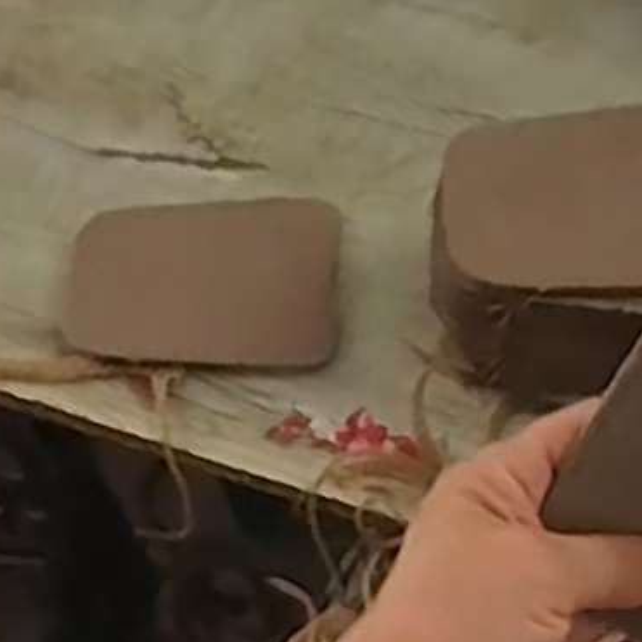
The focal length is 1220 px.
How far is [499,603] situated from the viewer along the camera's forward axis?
300mm

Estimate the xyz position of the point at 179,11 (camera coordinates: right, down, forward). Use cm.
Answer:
(-7.0, -15.4, 66.0)

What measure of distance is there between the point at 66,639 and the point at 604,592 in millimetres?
403

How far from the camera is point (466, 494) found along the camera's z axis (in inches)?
13.19

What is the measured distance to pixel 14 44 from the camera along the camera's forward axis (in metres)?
0.66

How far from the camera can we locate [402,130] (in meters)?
0.60

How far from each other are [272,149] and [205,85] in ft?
0.18

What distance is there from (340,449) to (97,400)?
10.5cm

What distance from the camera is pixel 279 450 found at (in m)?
0.51

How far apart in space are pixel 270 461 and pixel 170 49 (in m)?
0.24

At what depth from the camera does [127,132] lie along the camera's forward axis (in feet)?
2.00

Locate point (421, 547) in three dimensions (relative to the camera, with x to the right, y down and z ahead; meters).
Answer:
(0.027, 0.061, 0.325)

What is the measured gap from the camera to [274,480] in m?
0.50

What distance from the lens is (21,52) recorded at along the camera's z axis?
0.65 m

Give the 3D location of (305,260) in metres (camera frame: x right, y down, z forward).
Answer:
(-0.006, -0.026, 0.551)

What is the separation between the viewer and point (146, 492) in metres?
1.09
